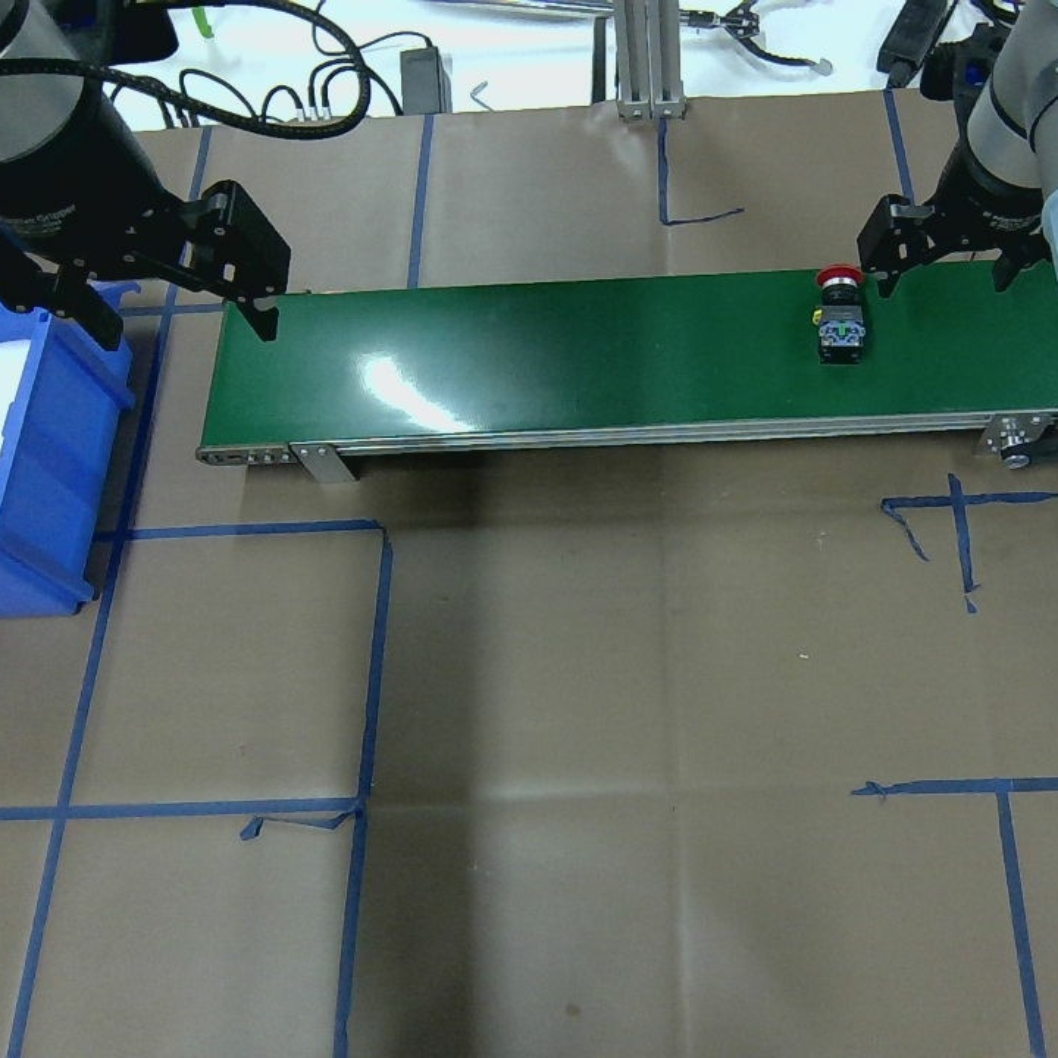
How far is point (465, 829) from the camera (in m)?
0.79
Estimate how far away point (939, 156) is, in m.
1.03
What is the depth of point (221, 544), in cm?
89.7
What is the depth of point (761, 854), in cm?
76.7
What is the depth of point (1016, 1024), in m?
0.71
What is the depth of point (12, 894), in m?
0.78
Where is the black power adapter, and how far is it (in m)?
(426, 84), 1.210 m
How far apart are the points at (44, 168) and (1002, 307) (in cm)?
70.7
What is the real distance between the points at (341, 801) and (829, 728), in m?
0.38
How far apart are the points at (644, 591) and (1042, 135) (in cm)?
46.4
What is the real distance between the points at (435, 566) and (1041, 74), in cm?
58.4
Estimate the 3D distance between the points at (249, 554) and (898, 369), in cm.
57.9
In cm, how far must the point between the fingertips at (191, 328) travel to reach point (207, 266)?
7.6
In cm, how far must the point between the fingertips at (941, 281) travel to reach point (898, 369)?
8.6
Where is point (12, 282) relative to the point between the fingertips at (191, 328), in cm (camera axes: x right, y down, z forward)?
-6.3, -1.1, -6.4
